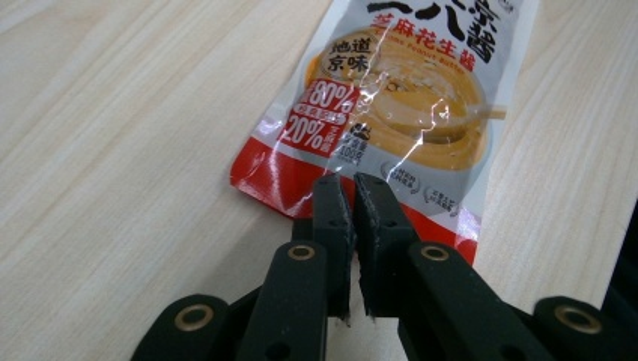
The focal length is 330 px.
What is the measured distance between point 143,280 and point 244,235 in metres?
0.04

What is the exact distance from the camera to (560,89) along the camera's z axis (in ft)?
0.51

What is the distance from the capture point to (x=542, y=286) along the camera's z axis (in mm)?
126

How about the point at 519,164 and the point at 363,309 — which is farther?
the point at 519,164

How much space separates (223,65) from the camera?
0.466 ft

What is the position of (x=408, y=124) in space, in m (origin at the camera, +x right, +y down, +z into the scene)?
(0.034, -0.021, 0.123)

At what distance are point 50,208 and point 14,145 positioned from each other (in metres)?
0.03

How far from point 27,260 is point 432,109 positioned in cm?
15.6

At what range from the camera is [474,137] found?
131mm

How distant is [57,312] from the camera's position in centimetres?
10.9

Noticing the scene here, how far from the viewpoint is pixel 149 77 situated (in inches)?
5.40

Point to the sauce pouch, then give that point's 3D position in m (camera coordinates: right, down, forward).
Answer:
[399,106], at (0.030, -0.028, 0.124)

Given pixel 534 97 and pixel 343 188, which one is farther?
pixel 534 97

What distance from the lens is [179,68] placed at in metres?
0.14

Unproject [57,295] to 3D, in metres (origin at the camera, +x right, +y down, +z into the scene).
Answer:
(-0.089, 0.039, 0.111)

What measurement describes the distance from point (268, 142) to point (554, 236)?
4.81 inches

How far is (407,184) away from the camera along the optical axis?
11.8 centimetres

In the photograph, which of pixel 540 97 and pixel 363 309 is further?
pixel 540 97
